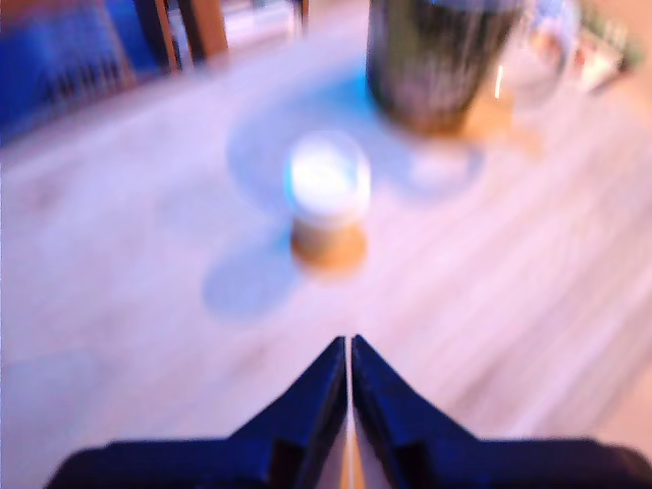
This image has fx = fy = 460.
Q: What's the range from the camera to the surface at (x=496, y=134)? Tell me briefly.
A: 27.4 centimeters or so.
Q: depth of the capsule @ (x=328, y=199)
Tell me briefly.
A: About 18.6 centimeters.
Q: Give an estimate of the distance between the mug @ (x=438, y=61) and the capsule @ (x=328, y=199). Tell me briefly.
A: 9.6 centimeters or so.
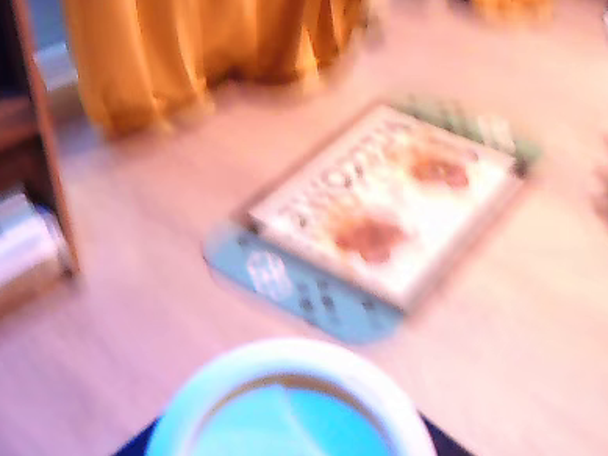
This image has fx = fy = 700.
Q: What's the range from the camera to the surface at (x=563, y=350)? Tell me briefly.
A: 134.8 centimeters or so.
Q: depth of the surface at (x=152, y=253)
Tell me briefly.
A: About 146.7 centimeters.
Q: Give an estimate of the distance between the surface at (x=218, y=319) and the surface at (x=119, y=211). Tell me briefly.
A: 39.8 centimeters or so.
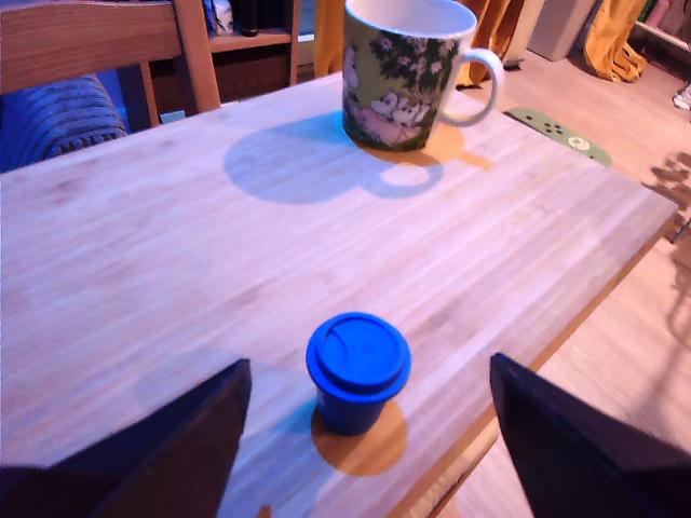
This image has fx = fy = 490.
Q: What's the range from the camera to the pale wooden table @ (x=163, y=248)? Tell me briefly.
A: 25.1 centimeters or so.
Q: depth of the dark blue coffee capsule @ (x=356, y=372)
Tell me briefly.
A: About 16.2 centimeters.
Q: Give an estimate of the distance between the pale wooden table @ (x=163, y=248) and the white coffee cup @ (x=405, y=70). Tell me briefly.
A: 17.4 centimeters or so.
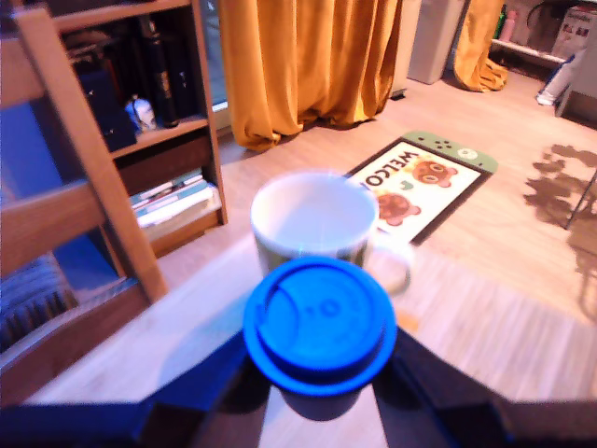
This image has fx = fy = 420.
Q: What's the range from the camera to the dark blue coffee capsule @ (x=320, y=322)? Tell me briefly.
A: 9.7 centimeters or so.
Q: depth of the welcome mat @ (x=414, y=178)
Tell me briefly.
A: About 173.6 centimeters.
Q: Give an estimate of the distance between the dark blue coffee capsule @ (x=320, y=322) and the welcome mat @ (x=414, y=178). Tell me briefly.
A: 171.8 centimeters or so.
